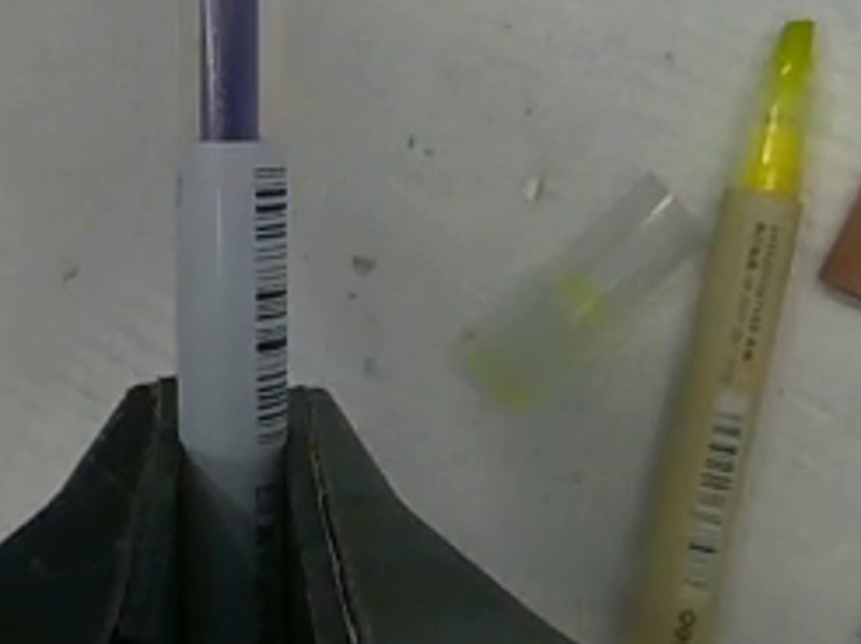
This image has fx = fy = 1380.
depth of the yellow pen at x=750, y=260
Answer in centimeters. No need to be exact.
About 19 centimeters from the camera.
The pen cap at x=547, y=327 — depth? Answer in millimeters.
Roughly 204 millimeters from the viewpoint.
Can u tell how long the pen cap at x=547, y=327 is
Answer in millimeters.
Maybe 40 millimeters.
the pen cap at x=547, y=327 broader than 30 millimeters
No
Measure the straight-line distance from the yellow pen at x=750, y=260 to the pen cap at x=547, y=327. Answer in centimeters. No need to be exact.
Around 3 centimeters.
